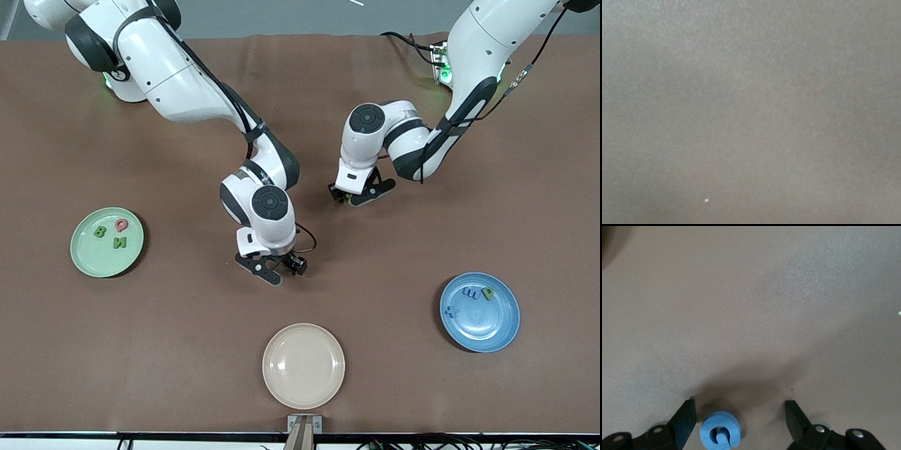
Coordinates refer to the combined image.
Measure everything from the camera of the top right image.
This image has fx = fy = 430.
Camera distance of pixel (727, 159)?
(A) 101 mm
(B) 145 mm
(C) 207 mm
(B)

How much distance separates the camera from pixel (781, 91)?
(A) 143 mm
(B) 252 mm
(A)

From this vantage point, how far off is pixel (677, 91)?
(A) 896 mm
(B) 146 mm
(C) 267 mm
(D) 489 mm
(B)

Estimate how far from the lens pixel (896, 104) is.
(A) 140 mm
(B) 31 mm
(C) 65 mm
(A)

